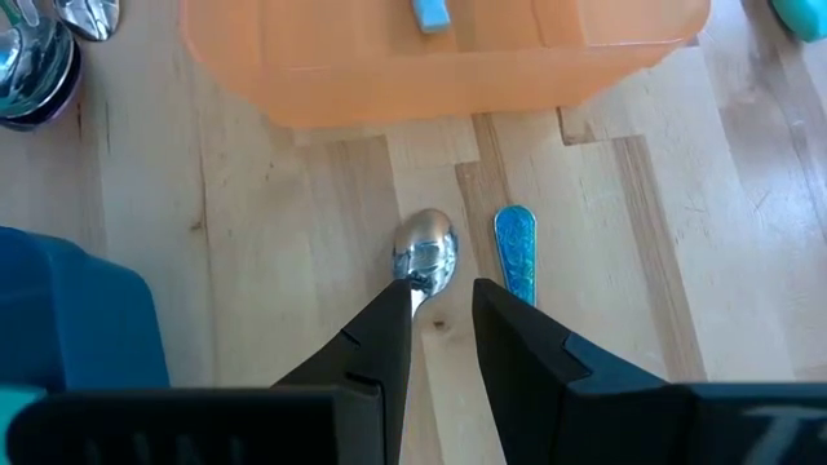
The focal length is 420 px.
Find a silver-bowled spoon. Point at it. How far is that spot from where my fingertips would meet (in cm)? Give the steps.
Where the fingertips would meet: at (453, 301), depth ~ 10.9 cm
Silver-bowled spoon: at (427, 244), depth ~ 19.5 cm
Forward = object depth - fingertip depth = 19.5 - 10.9 = 8.6 cm
Right of the fingertips ~ -0.4 cm
Down from the fingertips ~ -1.2 cm
Straight-line distance = sqrt(forward**2 + right**2 + down**2) = sqrt(8.6**2 + (-0.4)**2 + (-1.2)**2) = 8.7 cm
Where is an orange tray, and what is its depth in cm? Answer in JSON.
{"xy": [377, 70], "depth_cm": 14.2}
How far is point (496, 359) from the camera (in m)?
0.089
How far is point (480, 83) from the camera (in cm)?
16.6
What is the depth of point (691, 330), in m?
0.203
